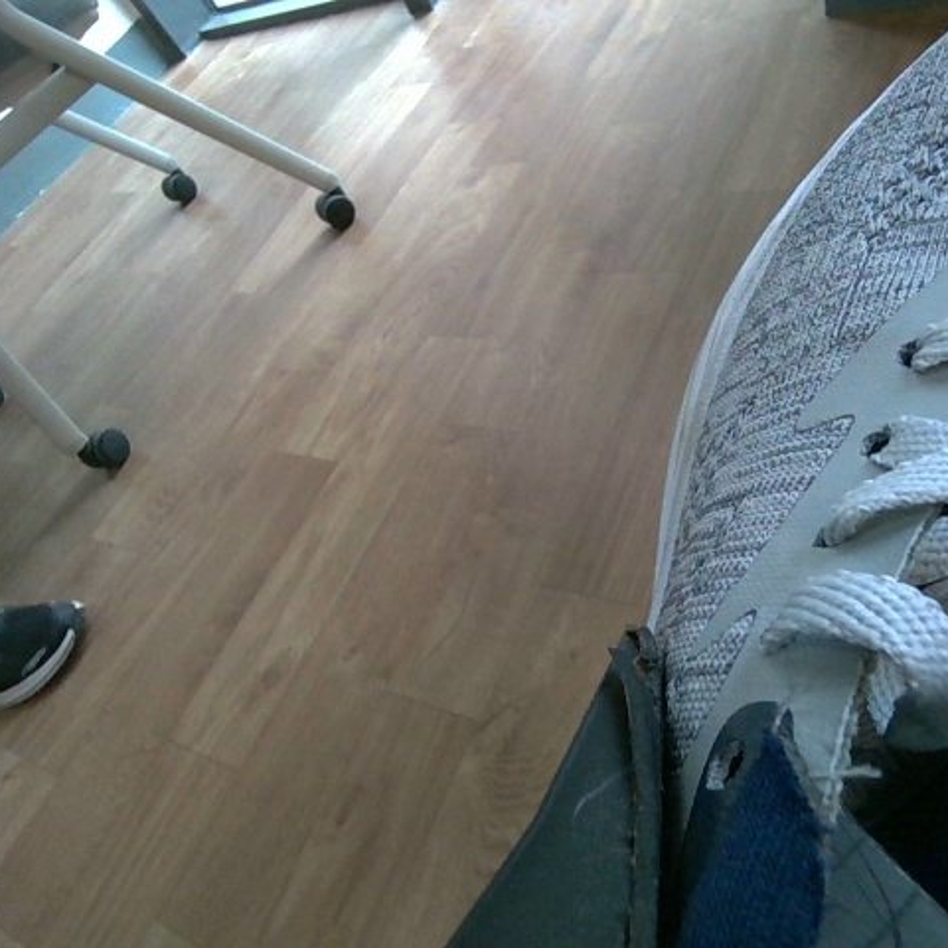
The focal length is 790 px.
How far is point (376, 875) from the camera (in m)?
0.619
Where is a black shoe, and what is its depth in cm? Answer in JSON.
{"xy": [6, 652], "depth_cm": 85.9}
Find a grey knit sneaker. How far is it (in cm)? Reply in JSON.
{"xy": [905, 336], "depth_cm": 9.9}
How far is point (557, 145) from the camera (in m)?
1.151
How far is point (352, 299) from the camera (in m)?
1.103
